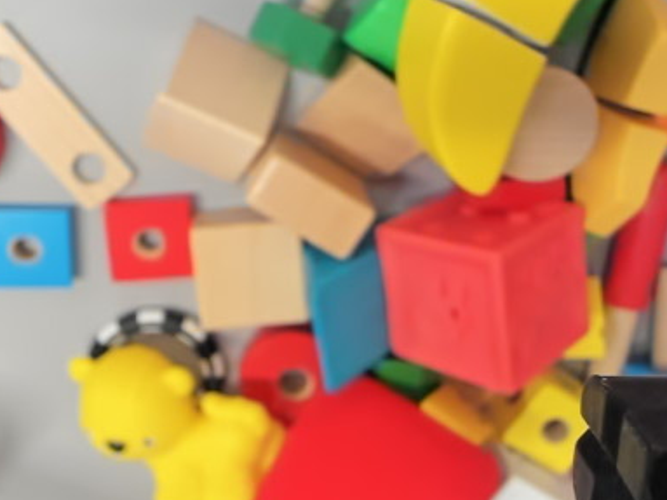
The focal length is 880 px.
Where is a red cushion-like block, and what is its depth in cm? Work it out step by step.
Position in the image: (483, 283)
Edges: (387, 296), (586, 288)
Apparent size = sqrt((586 - 387)^2 + (296 - 288)^2) = 199 px
True size ≈ 7.5 cm
Depth = focal length * true size / apparent size = 880 * 7.5 / 199 = 33.2 cm
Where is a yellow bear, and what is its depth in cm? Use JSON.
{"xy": [211, 445], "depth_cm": 36.3}
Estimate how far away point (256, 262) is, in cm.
35.9
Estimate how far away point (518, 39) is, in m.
0.290
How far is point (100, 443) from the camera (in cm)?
35.6
